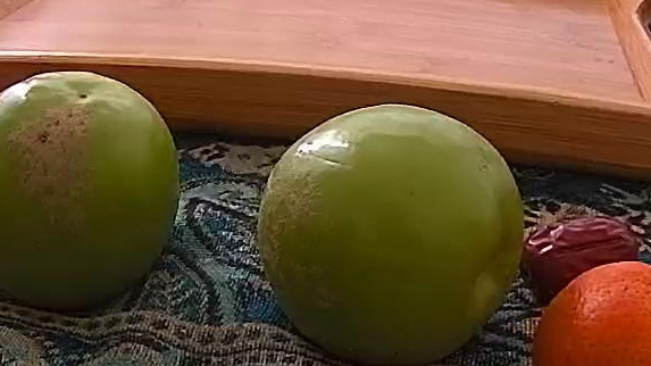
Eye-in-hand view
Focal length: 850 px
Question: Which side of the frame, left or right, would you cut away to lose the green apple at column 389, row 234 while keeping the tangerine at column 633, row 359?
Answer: left

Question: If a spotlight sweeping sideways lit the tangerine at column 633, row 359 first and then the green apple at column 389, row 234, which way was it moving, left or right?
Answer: left

